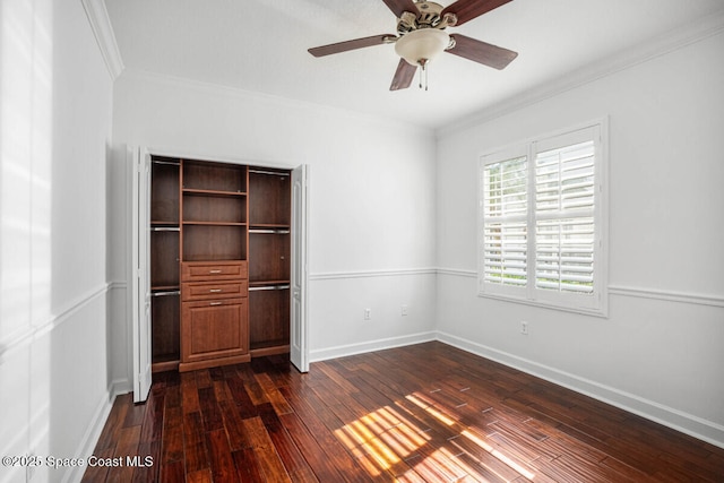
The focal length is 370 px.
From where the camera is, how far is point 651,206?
273 cm

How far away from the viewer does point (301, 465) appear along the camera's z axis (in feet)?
6.86

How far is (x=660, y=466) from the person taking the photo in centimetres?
210

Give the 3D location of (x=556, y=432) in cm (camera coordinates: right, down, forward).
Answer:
(130, 128, 246)

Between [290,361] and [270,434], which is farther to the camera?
[290,361]

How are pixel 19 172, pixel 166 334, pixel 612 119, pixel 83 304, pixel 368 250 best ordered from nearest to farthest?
pixel 19 172 → pixel 83 304 → pixel 612 119 → pixel 166 334 → pixel 368 250

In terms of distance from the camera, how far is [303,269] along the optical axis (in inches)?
140

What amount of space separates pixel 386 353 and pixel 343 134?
2566mm

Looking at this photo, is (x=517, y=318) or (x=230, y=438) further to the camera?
(x=517, y=318)

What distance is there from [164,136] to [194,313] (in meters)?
1.69

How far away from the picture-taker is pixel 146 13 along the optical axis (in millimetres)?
2383

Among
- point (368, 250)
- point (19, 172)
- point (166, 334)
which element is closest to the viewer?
point (19, 172)

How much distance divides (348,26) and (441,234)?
2.89 metres

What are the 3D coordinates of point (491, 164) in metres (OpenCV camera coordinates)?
(1.43, -0.85, 4.03)

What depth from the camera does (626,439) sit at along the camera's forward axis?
7.81 ft

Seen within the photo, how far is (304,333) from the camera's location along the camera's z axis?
11.6 ft

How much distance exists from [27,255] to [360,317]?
3.23 m

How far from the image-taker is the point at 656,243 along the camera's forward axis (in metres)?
2.70

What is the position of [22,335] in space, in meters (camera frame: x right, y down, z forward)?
(-1.22, 0.34, 1.31)

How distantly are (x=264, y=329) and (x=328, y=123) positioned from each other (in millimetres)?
2438

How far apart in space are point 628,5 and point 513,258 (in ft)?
7.22

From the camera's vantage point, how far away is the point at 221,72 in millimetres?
3240

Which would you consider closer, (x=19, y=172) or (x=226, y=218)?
(x=19, y=172)
